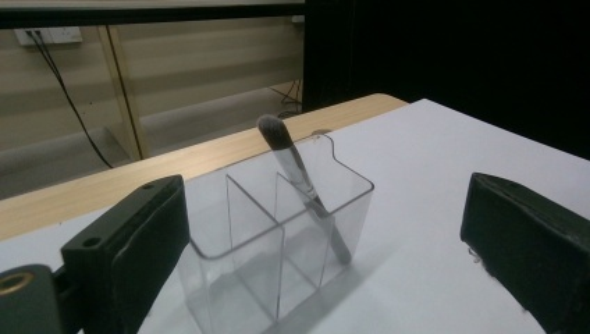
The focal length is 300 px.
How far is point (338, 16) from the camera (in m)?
1.264
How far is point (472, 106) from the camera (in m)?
0.977
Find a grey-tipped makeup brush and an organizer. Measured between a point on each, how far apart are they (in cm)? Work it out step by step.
Grey-tipped makeup brush: at (272, 125), depth ~ 19.0 cm
Organizer: at (273, 247), depth ~ 15.9 cm
Gap across the image ~ 6.8 cm
Depth gap = 19.0 - 15.9 = 3.1 cm
Total distance = sqrt(gap across the image**2 + depth gap**2) = sqrt(6.8**2 + 3.1**2) = 7.5 cm
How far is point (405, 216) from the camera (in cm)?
31.2
